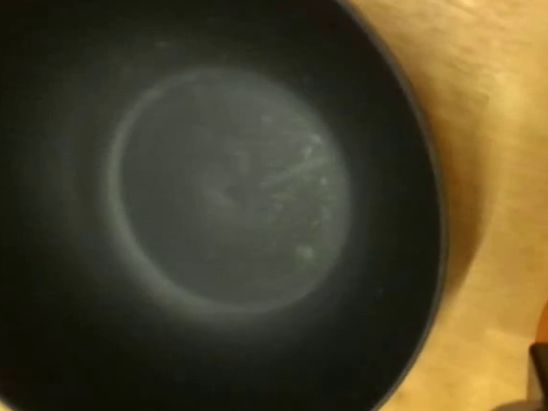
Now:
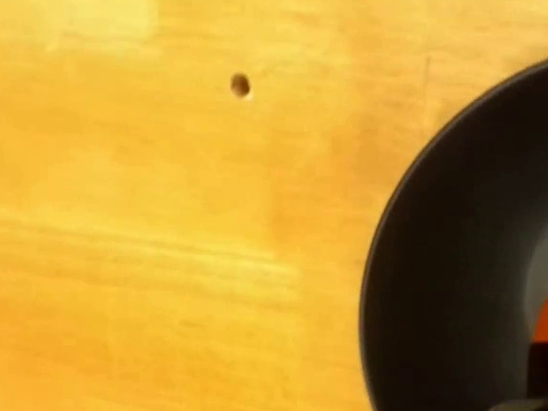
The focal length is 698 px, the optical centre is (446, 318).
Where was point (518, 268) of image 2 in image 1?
[113, 132]
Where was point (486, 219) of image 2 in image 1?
[74, 67]
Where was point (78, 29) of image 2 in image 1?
out of view
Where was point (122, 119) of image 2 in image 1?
out of view
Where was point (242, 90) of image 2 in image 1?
out of view
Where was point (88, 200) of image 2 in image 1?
out of view
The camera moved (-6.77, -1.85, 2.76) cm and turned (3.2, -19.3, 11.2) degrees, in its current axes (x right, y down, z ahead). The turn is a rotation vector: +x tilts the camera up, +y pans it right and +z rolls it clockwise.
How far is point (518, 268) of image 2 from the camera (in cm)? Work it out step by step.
In image 1: (113, 132)
Lens distortion: small
Corrected for the turn = (113, 132) rotated by (-3.2, 19.3, -11.2) degrees = (349, 228)
Parallax in x = 349 - 518 = -169 px
Pixels from centre = 349 - 446 = -97 px
Depth = (focal length · move right - pixels from centre · move ahead) / parallax = (698 · (-6.77) - (-97) · 2.76) / (-169) = (-4725.46 - (-267.72)) / (-169) = -4457.74 / (-169) = 26.4 cm
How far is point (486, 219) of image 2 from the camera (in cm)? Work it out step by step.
In image 1: (74, 67)
Lens distortion: small
Corrected for the turn = (74, 67) rotated by (-3.2, 19.3, -11.2) degrees = (309, 182)
Parallax in x = 309 - 486 = -177 px
Pixels from centre = 309 - 446 = -137 px
Depth = (focal length · move right - pixels from centre · move ahead) / parallax = (698 · (-6.77) - (-137) · 2.76) / (-177) = (-4725.46 - (-378.12)) / (-177) = -4347.34 / (-177) = 24.6 cm
